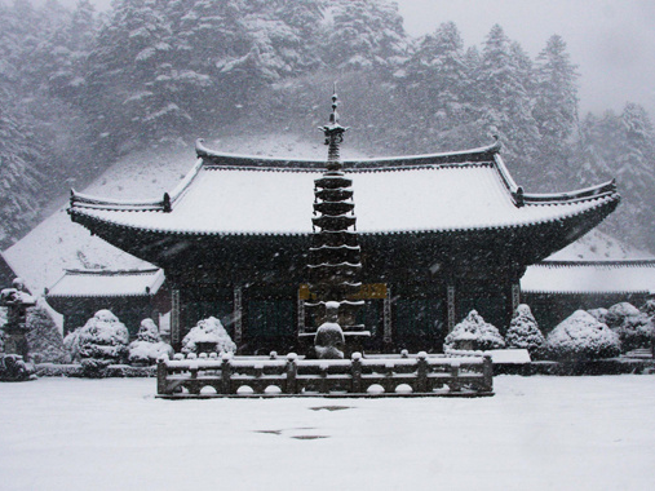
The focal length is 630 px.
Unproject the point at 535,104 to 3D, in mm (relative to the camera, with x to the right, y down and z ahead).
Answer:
(17434, -11854, 51938)

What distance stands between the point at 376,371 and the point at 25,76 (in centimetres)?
6033

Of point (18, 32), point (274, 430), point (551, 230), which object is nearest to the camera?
point (274, 430)

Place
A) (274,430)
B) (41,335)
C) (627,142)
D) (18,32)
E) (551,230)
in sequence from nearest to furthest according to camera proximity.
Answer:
1. (274,430)
2. (551,230)
3. (41,335)
4. (627,142)
5. (18,32)

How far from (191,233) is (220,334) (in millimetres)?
2998

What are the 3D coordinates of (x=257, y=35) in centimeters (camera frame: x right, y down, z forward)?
(-593, -1793, 5422)

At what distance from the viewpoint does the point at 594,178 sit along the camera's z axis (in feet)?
157

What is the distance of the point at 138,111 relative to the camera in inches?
2134

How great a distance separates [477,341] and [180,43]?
44.8 metres

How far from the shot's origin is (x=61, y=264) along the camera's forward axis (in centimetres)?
4210

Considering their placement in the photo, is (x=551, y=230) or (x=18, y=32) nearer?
(x=551, y=230)

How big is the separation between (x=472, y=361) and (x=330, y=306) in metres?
3.13

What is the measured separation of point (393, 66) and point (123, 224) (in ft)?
138

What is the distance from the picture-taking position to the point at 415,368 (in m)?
12.4

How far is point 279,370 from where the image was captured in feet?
41.6

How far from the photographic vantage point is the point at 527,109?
50067 mm

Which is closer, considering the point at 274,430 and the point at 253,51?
the point at 274,430

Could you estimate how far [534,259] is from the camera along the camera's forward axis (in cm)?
1944

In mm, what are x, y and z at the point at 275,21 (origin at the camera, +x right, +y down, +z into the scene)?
(-4582, -20008, 56587)

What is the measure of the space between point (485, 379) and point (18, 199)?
44518 millimetres

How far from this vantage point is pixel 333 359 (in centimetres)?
1263

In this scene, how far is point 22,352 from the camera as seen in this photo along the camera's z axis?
19.2 metres
